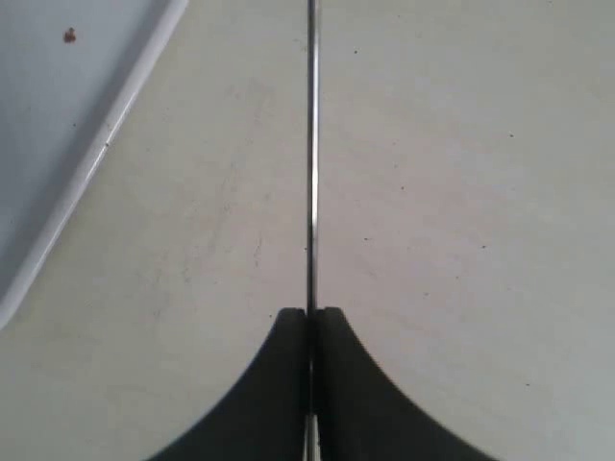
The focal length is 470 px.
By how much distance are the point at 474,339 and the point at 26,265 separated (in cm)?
18.9

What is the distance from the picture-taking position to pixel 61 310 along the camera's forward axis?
205mm

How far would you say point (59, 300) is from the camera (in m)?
0.205

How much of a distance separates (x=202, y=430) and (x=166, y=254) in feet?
0.479

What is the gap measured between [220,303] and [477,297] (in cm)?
10.8

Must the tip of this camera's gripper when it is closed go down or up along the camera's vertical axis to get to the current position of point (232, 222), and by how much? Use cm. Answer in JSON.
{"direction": "up", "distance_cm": 2.9}

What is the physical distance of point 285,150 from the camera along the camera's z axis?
8.28 inches

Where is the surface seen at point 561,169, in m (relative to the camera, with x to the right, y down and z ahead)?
(0.110, -0.018, 0.205)

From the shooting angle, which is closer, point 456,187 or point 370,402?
point 370,402

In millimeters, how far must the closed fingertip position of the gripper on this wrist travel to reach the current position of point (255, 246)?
91

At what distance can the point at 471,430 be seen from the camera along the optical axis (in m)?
0.193

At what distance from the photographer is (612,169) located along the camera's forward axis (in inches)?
8.03

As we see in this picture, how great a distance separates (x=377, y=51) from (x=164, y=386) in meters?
0.172

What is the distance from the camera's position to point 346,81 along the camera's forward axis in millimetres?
213

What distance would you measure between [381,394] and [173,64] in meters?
0.184

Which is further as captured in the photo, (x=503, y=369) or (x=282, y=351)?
(x=503, y=369)

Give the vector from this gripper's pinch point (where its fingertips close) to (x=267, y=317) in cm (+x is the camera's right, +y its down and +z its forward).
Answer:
(-1.8, 1.2, 8.2)

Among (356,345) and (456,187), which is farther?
(456,187)

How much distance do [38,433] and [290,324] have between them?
0.159 m

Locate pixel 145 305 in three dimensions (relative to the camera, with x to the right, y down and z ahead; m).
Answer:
(-0.069, 0.041, 0.204)

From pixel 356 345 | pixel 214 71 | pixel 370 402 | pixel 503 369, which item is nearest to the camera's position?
pixel 370 402

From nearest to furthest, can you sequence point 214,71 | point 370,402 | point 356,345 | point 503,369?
point 370,402 → point 356,345 → point 503,369 → point 214,71

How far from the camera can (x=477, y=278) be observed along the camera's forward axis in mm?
200

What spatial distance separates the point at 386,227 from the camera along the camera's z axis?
0.204m

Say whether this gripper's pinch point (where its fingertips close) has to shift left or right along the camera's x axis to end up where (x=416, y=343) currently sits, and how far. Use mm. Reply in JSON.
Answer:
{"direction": "right", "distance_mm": 44}

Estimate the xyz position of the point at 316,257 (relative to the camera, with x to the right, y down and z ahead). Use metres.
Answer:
(0.005, 0.020, 0.203)

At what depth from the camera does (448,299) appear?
200 millimetres
